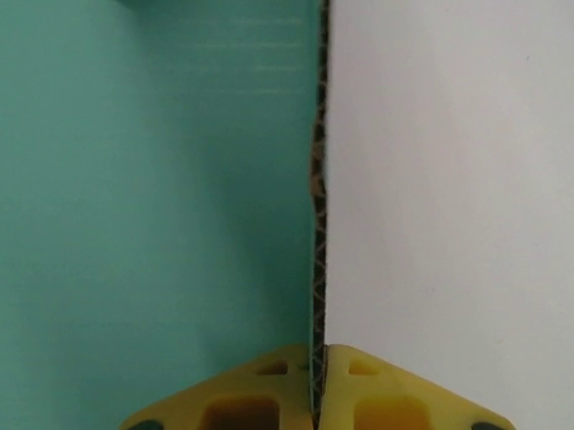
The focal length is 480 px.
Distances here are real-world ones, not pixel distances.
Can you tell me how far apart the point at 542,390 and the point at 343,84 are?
20.8cm

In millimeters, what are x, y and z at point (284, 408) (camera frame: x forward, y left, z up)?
(71, 0, -28)

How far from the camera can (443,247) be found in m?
0.243

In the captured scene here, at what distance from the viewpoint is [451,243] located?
24.6cm

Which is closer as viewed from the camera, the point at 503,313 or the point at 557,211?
the point at 503,313

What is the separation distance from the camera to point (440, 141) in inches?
9.92

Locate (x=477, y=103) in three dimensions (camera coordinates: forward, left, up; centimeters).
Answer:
(27.3, -11.2, 6.5)

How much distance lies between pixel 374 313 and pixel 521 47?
0.217 metres

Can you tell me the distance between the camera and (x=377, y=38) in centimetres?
23.8

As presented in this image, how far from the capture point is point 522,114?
0.971ft

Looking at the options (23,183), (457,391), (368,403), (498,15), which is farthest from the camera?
(498,15)

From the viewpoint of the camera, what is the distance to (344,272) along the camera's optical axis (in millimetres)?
209

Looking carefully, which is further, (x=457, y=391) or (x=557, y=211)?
(x=557, y=211)

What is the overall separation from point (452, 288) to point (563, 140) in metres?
0.158

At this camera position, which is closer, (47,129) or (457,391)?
(47,129)

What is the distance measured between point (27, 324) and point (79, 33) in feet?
0.276

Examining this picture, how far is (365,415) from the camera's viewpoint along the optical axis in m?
0.073

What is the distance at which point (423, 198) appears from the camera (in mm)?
240

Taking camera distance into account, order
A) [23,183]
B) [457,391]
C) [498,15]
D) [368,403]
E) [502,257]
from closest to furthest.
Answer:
[368,403], [23,183], [457,391], [502,257], [498,15]

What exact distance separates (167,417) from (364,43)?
0.207 metres

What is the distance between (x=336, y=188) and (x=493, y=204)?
11.2 centimetres

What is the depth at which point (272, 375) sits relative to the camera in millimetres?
80

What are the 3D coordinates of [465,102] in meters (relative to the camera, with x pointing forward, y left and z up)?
(0.267, -0.102, 0.065)
